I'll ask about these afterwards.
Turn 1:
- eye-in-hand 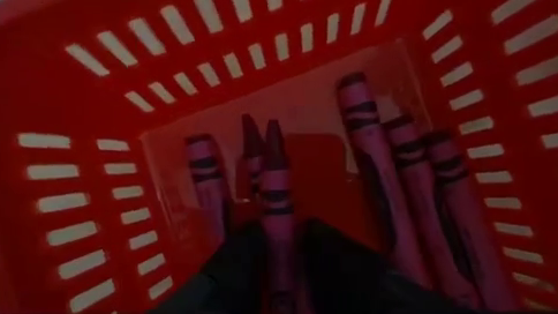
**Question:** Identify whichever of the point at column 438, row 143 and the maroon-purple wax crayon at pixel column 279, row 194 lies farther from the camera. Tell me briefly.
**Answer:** the point at column 438, row 143

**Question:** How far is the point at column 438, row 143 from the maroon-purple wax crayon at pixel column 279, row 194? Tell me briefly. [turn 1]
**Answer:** Just about 5.9 cm.

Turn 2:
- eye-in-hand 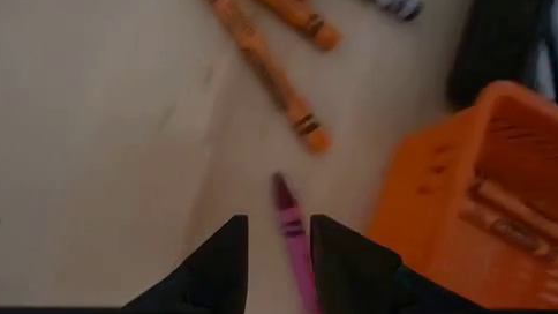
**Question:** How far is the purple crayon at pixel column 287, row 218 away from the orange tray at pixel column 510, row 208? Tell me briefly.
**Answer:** Around 10.8 cm.

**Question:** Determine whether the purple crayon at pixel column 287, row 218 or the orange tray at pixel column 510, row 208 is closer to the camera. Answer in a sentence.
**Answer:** It looks like the purple crayon is nearer.

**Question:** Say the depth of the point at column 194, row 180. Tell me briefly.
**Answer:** Maybe 14.2 cm.

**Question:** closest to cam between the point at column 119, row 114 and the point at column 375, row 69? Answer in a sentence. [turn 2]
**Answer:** The closer one is the point at column 119, row 114.

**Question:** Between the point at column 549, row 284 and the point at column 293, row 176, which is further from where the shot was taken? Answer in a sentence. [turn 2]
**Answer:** The point at column 549, row 284 lies farther out.

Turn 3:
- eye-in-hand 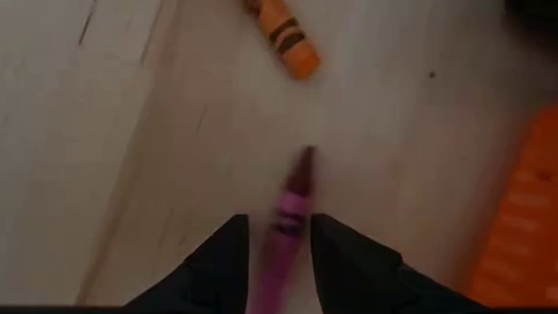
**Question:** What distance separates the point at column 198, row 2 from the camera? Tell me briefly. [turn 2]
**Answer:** Somewhere near 14.1 cm.

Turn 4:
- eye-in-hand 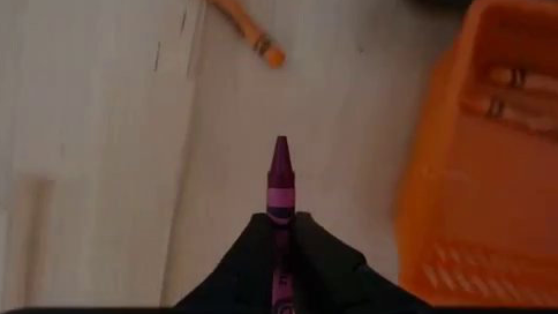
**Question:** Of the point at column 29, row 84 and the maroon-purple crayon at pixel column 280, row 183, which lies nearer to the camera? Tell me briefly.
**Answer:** Closer: the maroon-purple crayon at pixel column 280, row 183

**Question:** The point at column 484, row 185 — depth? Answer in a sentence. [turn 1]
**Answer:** Its depth is about 12.0 cm.

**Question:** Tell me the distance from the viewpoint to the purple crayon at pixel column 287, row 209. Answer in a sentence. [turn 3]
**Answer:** It's about 11.1 cm away.

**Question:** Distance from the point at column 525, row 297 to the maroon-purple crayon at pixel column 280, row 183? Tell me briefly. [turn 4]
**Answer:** Around 12.9 cm, point to point.

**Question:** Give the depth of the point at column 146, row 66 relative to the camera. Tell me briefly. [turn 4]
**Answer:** About 18.8 cm from the camera.

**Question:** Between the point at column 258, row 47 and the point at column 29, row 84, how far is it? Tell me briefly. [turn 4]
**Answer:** Approximately 12.3 cm.

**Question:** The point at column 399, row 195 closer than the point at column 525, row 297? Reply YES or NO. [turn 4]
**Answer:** NO

